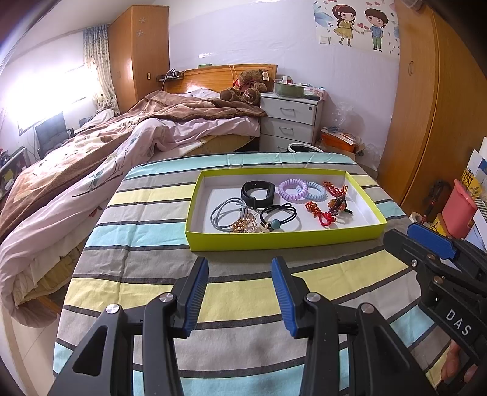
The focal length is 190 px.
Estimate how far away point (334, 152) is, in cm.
127.5
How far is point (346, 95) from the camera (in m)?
1.139
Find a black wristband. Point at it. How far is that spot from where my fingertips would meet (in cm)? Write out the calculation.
Where the fingertips would meet: at (241, 262), depth ≈ 13.1 cm
Black wristband: at (249, 199), depth ≈ 27.7 cm
Ahead = object depth − fingertip depth = 27.7 − 13.1 = 14.6 cm
Right of the fingertips ≈ 1.2 cm
Down from the fingertips ≈ -5.4 cm
Straight-line distance = √(ahead² + right² + down²) = √(14.6² + 1.2² + (-5.4)²) = 15.6 cm
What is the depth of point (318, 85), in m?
1.207
